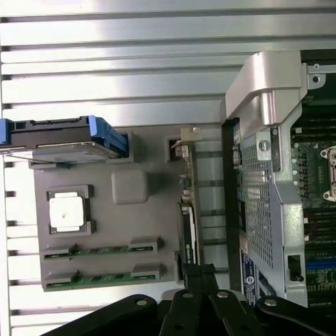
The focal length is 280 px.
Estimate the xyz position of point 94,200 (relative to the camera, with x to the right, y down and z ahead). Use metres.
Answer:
(-0.097, 0.042, 0.371)

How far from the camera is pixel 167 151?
1.097 ft

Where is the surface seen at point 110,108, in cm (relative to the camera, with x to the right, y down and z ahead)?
(-7.7, -8.1, 38.3)

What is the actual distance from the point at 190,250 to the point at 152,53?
0.268 metres

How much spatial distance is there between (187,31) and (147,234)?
0.933 ft

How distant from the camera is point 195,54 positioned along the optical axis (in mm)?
383

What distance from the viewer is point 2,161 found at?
386 millimetres

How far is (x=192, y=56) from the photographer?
1.258 feet

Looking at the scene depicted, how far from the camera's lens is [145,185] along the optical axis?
234 millimetres

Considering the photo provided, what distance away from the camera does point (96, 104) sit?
38.5 centimetres

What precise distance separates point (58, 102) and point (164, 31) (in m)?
0.177

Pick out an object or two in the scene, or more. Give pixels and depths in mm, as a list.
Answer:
- holder [113,225]: 368 mm
- ram stick [103,250]: 357 mm

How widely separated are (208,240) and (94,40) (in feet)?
1.043

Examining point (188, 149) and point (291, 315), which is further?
point (188, 149)

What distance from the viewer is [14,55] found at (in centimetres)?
39.2

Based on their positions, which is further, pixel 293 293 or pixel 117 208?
pixel 117 208

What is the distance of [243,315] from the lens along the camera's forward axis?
0.089 meters

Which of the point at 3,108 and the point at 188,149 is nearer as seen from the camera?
the point at 188,149
